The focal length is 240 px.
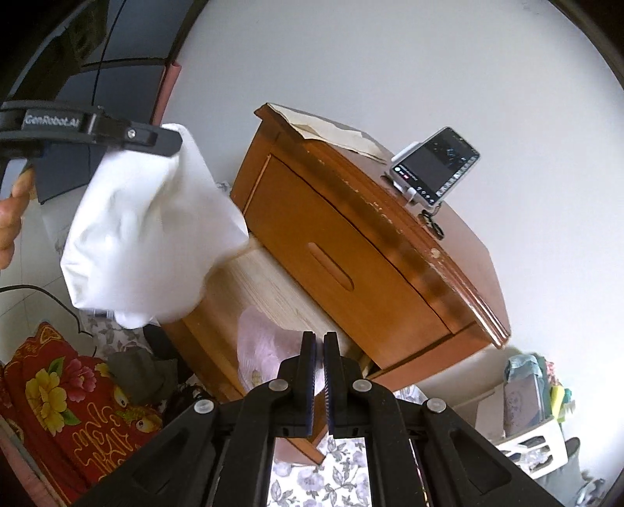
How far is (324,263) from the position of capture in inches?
14.74

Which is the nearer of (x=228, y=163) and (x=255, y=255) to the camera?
(x=255, y=255)

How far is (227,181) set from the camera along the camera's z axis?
96.5 centimetres

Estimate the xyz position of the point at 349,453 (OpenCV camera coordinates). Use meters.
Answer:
(0.088, 0.470, 0.497)

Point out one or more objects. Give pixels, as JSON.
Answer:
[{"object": "white underwear", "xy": [144, 234]}, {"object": "pink underwear", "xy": [265, 351]}]

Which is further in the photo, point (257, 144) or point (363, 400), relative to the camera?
point (257, 144)

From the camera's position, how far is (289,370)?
0.312ft

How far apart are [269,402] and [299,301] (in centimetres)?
45.0

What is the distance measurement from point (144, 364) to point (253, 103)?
930 millimetres

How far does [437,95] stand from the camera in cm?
43.4

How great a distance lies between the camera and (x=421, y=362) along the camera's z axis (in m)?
0.329

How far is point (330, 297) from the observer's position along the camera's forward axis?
1.279 ft

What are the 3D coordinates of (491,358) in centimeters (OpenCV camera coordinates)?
(57.7, 27.4, 59.7)

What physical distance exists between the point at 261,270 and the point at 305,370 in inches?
17.42

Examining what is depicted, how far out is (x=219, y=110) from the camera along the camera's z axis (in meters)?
0.840

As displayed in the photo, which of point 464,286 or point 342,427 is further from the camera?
point 464,286

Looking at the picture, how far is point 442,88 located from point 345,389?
705 mm

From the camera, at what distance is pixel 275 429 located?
65mm
